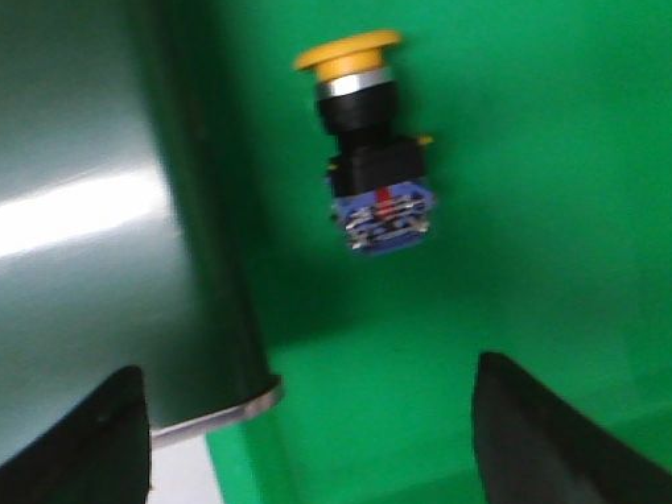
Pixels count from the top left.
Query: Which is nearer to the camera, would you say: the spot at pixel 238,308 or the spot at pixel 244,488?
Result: the spot at pixel 238,308
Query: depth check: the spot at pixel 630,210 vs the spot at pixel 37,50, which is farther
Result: the spot at pixel 630,210
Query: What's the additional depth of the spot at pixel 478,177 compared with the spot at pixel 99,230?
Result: 76 mm
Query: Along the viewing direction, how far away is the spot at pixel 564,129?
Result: 264 mm
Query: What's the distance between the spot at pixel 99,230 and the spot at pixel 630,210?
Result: 205 mm
